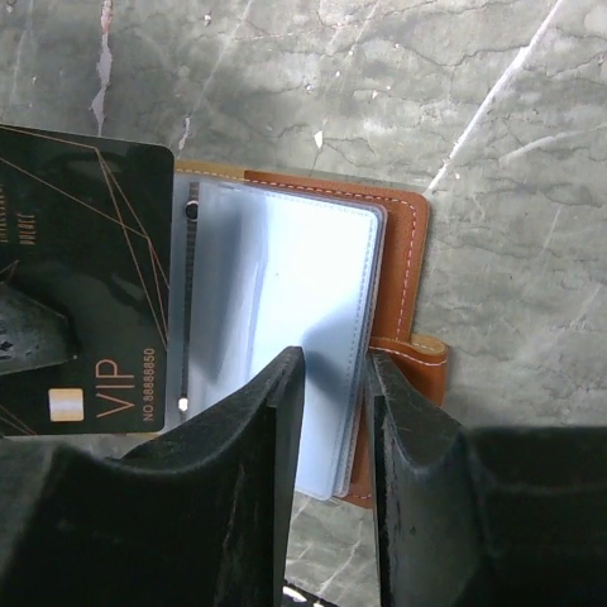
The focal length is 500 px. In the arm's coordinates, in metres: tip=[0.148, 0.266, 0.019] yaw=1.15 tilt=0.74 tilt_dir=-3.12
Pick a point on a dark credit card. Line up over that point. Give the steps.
Dark credit card: at (63, 215)
Where the gripper would land: (343, 356)
Gap right in the image ≈ -0.055 m
Gap up in the image ≈ 0.043 m
Image right, in the arm's axes = (cos(yaw), sin(yaw)) = (cos(1.15), sin(1.15)) = (0.408, 0.913)
Image up, in the arm's axes = (-sin(yaw), cos(yaw)) = (-0.913, 0.408)
Move = gap right × image right + gap up × image up = -0.055 × (0.408, 0.913) + 0.043 × (-0.913, 0.408) = (-0.062, -0.033) m
Target = tip + move = (0.148, 0.266) + (-0.062, -0.033) = (0.086, 0.233) m
Distance to move = √((-0.062)² + (-0.033)²) = 0.070 m
Lined up before moving (within 0.02 m)? 0.070 ≥ 0.02, so no
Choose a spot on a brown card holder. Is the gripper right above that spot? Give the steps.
Brown card holder: at (421, 354)
Where the gripper would land: (343, 356)
Gap right in the image ≈ 0.022 m
Gap up in the image ≈ 0.001 m
Image right, in the arm's axes = (cos(yaw), sin(yaw)) = (cos(1.15), sin(1.15)) = (0.408, 0.913)
Image up, in the arm's axes = (-sin(yaw), cos(yaw)) = (-0.913, 0.408)
Move = gap right × image right + gap up × image up = 0.022 × (0.408, 0.913) + 0.001 × (-0.913, 0.408) = (0.008, 0.020) m
Target = tip + move = (0.148, 0.266) + (0.008, 0.020) = (0.156, 0.286) m
Distance to move = √(0.008² + 0.020²) = 0.022 m
Lined up (within 0.02 m)? 0.022 ≥ 0.02, so no
